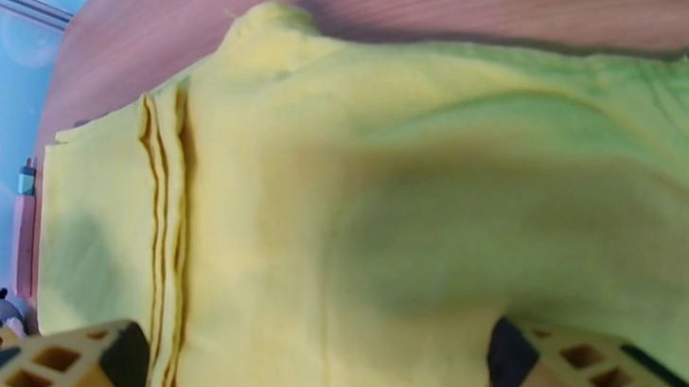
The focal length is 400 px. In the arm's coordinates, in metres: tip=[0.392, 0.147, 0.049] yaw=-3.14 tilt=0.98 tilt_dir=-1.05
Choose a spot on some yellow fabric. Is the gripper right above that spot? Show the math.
Yellow fabric: pixel (385, 199)
Going straight down, the gripper lands at: (389, 334)
Offset right in the image ≈ 0.001 m
Offset up in the image ≈ 0.043 m
Image right, in the arm's axes = (cos(yaw), sin(yaw)) = (cos(-3.14), sin(-3.14)) = (-1.000, -0.002)
Image up, in the arm's axes = (-sin(yaw), cos(yaw)) = (0.002, -1.000)
Move = offset right × image right + offset up × image up = 0.001 × (-1.000, -0.002) + 0.043 × (0.002, -1.000) = (-0.001, -0.043) m
Goal = tip + move = (0.392, 0.147) + (-0.001, -0.043) = (0.391, 0.104) m
Distance to move = √((-0.001)² + (-0.043)²) = 0.043 m
Lined up (within 0.02 m)? 0.043 ≥ 0.02, so no
